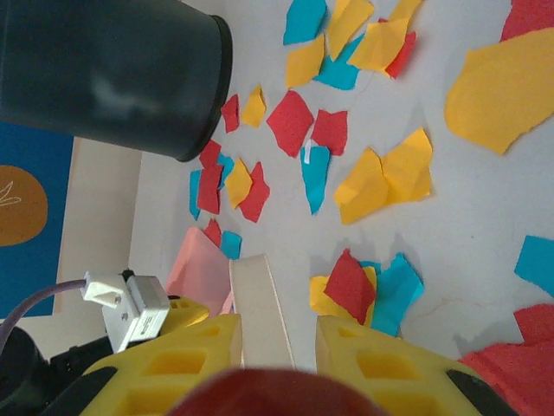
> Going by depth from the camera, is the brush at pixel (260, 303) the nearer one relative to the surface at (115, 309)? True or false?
True
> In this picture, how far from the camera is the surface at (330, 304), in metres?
About 0.279 metres.
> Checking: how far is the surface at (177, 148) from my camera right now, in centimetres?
Around 50.3 centimetres.
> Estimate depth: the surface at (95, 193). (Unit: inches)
The depth is 30.3 inches.
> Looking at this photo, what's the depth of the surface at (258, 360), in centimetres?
The camera is 15.1 centimetres from the surface at (258, 360).
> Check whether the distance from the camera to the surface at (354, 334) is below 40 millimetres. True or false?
False
